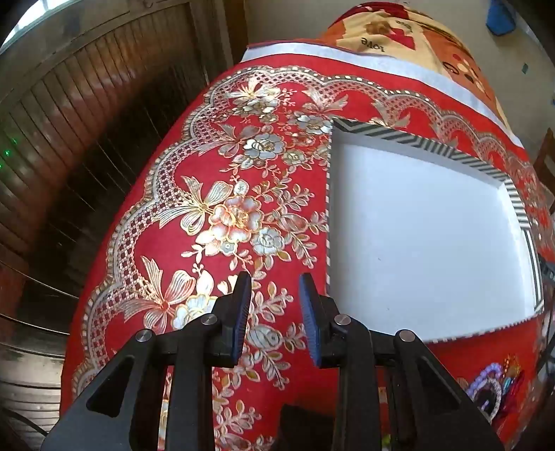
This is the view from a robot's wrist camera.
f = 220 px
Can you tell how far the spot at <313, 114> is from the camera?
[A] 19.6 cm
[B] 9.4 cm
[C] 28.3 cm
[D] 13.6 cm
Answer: C
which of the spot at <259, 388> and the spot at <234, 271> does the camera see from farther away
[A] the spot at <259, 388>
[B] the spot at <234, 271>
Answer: B
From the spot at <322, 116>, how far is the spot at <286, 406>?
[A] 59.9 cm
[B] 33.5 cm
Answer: B
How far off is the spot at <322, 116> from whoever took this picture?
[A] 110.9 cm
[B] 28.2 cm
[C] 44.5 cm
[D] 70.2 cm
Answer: B
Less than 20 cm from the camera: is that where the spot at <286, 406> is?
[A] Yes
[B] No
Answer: A
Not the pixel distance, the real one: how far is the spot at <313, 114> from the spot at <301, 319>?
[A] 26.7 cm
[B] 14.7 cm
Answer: A
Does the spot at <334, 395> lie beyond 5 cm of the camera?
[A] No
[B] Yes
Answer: B
